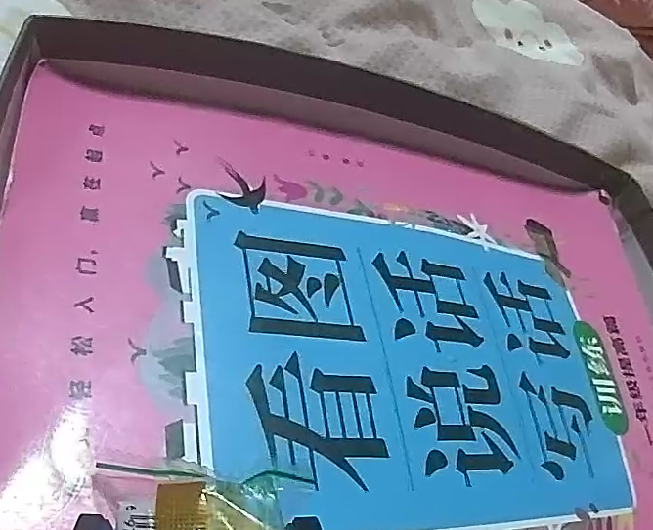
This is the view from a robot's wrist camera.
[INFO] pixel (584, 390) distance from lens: 0.221 m
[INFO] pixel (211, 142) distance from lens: 0.212 m
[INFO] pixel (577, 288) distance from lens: 0.260 m
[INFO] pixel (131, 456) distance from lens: 0.132 m
